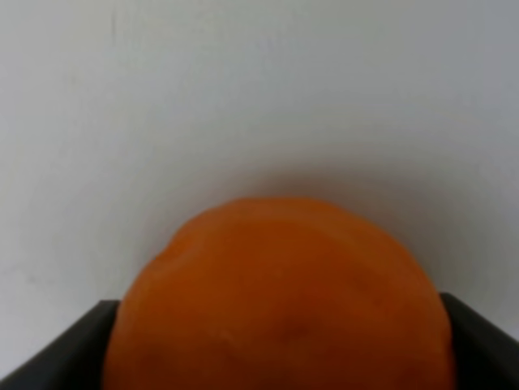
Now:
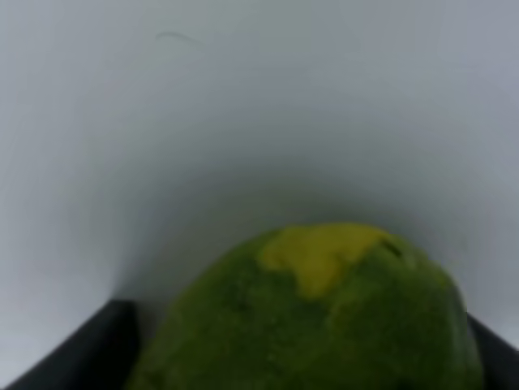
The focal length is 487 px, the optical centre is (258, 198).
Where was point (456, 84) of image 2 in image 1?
out of view
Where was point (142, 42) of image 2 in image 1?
out of view
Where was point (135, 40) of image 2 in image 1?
out of view
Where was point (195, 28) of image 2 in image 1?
out of view
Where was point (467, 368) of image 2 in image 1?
on the gripper
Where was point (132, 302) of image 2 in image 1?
on the gripper
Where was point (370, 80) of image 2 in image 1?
out of view
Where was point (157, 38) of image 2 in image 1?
out of view
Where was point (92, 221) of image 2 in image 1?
out of view
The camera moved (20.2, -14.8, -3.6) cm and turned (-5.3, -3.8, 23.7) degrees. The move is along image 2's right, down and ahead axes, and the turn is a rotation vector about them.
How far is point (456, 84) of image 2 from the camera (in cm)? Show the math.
In image 1: out of view, so can't triangulate
Depth by eye ≈ 10.7 cm
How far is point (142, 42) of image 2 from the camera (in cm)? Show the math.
In image 1: out of view, so can't triangulate
Depth by eye ≈ 10.5 cm
